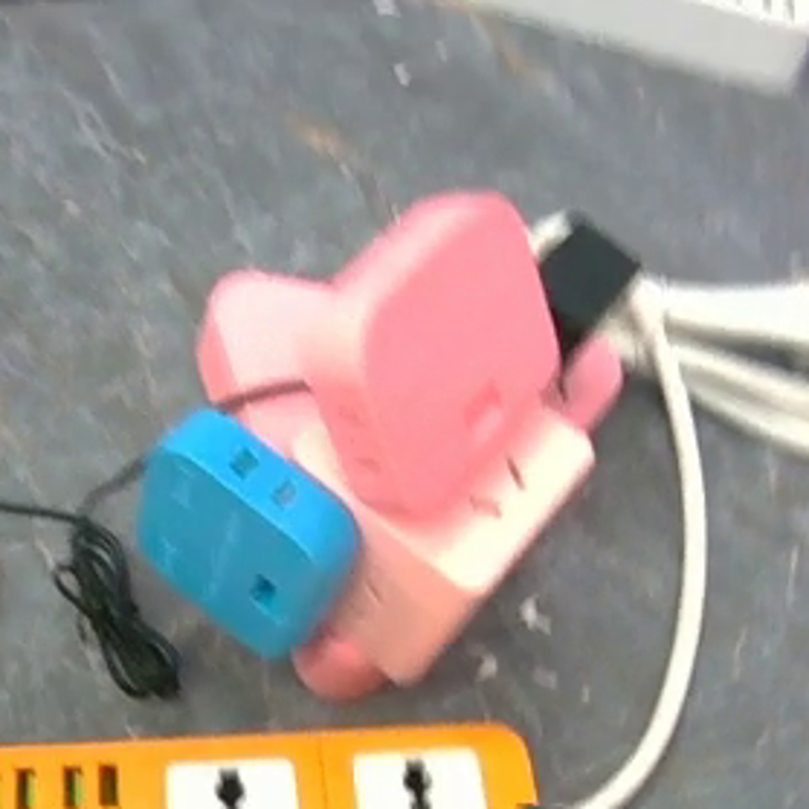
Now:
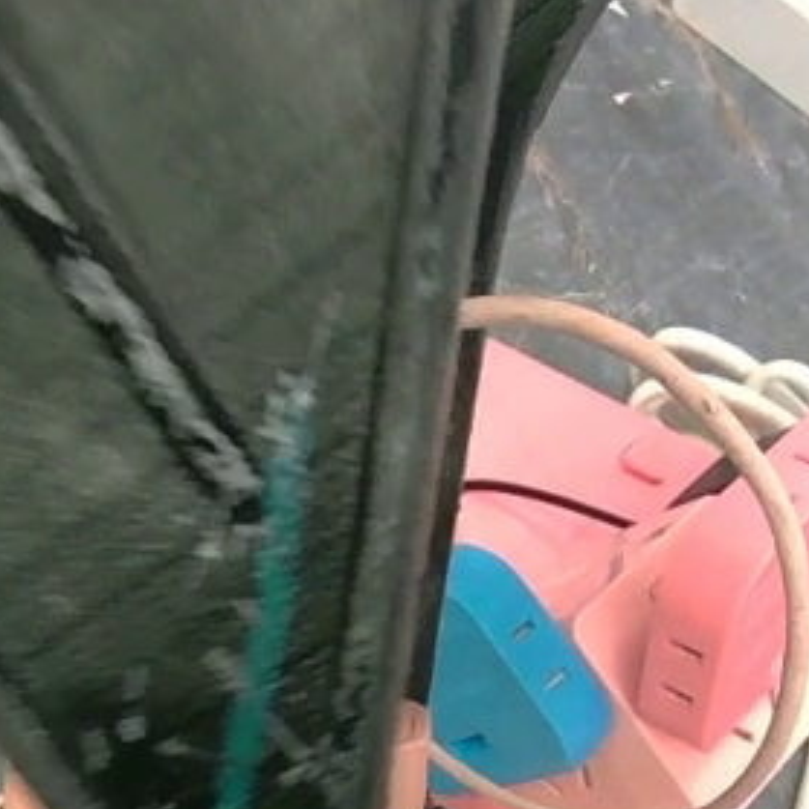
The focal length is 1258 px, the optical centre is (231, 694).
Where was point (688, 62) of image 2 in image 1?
[463, 27]
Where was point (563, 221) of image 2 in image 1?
[363, 185]
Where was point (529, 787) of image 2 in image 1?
[343, 623]
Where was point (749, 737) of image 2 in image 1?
[496, 511]
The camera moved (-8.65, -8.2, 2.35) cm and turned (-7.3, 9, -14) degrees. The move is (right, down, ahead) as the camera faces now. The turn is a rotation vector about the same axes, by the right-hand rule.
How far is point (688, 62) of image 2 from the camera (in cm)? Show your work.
In image 1: (463, 27)
Lens distortion: small
With the camera's turn undone = (463, 27) rotated by (7.3, -9, 14) degrees = (455, -113)
Shift in x = 455 - 688 = -233 px
Pixels from centre = 455 - 231 = 224 px
Depth = (focal length × move right - pixels from centre × move ahead) / shift = (1258 × (-8.65) - 224 × 2.35) / (-233) = (-10881.7 - 526.4) / (-233) = -11408.1 / (-233) = 49.0 cm
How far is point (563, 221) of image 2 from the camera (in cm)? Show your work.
In image 1: (363, 185)
Lens distortion: small
With the camera's turn undone = (363, 185) rotated by (7.3, -9, 14) degrees = (314, 23)
Shift in x = 314 - 563 = -249 px
Pixels from centre = 314 - 231 = 83 px
Depth = (focal length × move right - pixels from centre × move ahead) / shift = (1258 × (-8.65) - 83 × 2.35) / (-249) = (-10881.7 - 195.05) / (-249) = -11076.75 / (-249) = 44.5 cm
